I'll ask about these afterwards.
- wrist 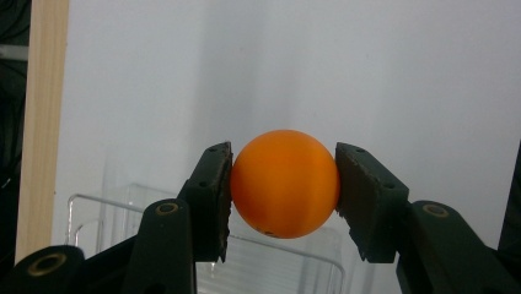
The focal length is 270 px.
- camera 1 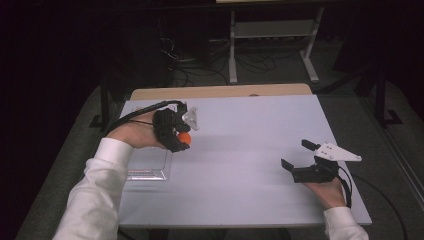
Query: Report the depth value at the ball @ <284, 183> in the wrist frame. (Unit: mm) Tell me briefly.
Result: Around 77 millimeters.
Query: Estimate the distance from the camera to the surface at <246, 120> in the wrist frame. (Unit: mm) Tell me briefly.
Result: 287 millimeters.
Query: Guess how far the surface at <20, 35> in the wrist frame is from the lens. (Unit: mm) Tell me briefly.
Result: The depth is 1267 millimeters.
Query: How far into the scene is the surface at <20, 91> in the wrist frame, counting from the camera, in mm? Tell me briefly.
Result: Roughly 1224 millimeters from the viewpoint.
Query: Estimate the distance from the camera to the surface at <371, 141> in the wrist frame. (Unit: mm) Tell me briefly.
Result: Depth: 254 millimeters.
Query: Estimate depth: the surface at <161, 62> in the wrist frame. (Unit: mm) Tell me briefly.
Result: I'd estimate 311 millimeters.
